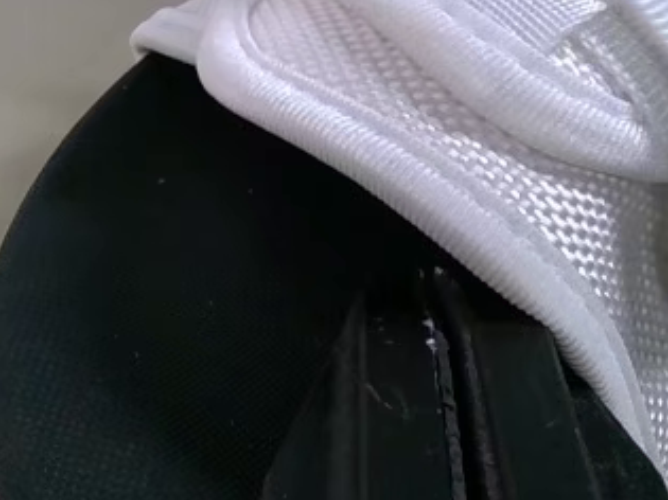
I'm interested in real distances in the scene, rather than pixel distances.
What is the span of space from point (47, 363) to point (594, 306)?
60mm

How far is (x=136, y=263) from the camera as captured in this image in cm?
10.3

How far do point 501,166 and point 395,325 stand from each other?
0.018 metres

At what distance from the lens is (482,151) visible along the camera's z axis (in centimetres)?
8.0

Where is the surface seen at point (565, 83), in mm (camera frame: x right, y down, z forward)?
(22, -16, 79)

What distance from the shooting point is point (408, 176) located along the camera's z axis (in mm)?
79

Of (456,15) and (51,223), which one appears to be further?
(51,223)

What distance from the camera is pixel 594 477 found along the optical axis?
62 mm

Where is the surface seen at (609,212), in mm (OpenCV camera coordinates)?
(27, -4, 83)

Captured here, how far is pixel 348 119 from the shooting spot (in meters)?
0.082

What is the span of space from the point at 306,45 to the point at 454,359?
0.036m

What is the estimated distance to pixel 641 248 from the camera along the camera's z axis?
0.278 ft

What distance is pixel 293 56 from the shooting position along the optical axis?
0.086 metres

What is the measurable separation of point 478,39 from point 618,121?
1.6 cm

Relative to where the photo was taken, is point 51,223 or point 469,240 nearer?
point 469,240

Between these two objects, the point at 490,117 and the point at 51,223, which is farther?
the point at 51,223

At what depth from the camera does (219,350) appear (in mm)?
97

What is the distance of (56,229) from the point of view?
0.107 meters

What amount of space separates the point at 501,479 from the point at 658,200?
38mm

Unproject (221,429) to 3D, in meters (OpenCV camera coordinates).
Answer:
(-0.012, 0.019, 0.092)

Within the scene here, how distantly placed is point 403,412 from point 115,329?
1.75 inches
